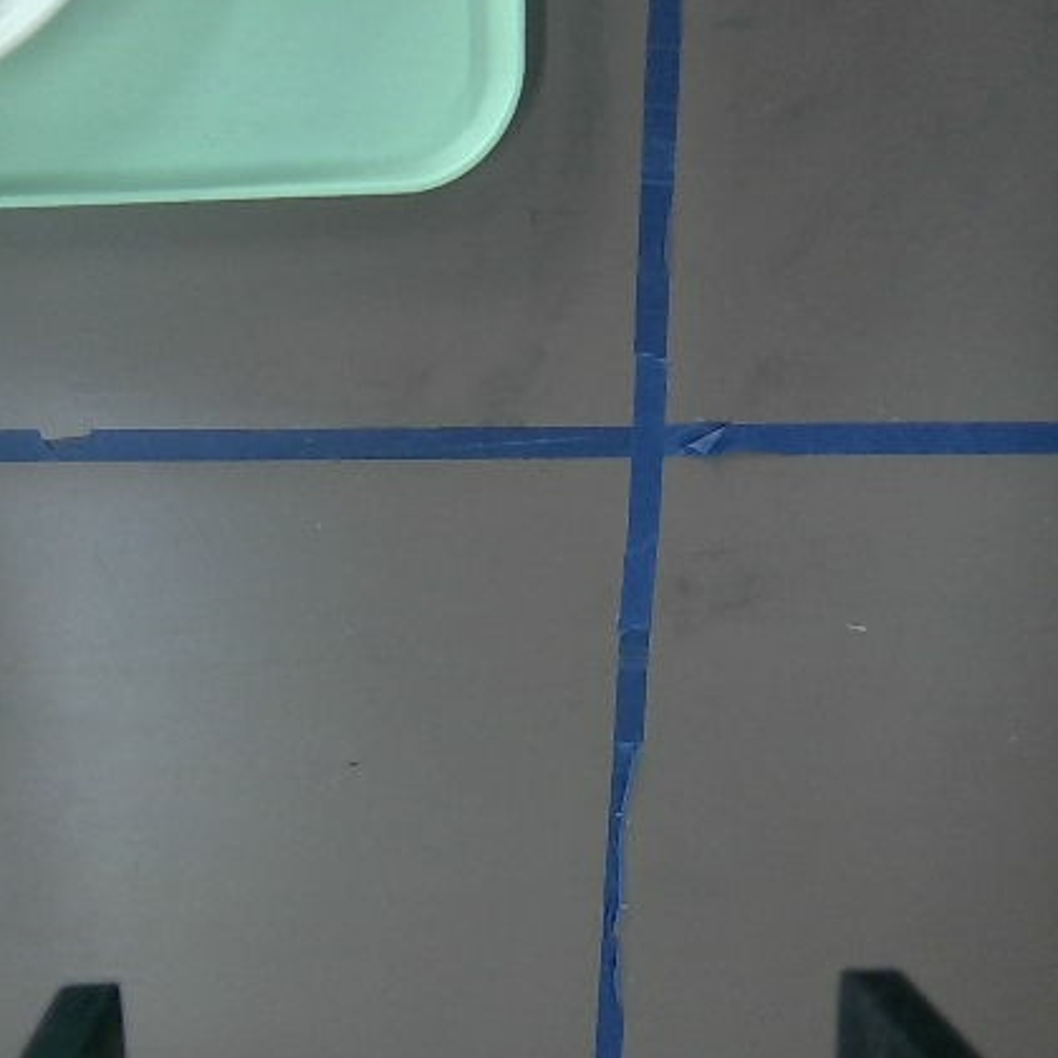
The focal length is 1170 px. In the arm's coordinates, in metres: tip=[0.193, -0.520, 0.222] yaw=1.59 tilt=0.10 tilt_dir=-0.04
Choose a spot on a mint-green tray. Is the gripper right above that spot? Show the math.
Mint-green tray: pixel (175, 84)
Where the gripper would land: (431, 614)
Gap right in the image ~ -0.071 m
Gap up in the image ~ 0.162 m
Image right, in the arm's axes = (cos(yaw), sin(yaw)) = (cos(1.59), sin(1.59)) = (-0.019, 1.000)
Image up, in the arm's axes = (-sin(yaw), cos(yaw)) = (-1.000, -0.019)
Move = gap right * image right + gap up * image up = -0.071 * (-0.019, 1.000) + 0.162 * (-1.000, -0.019) = (-0.161, -0.074) m
New position = tip + move = (0.193, -0.520) + (-0.161, -0.074) = (0.032, -0.594) m
Distance to move = sqrt((-0.161)**2 + (-0.074)**2) = 0.177 m
Lined up (within 0.02 m)? 0.177 >= 0.02, so no
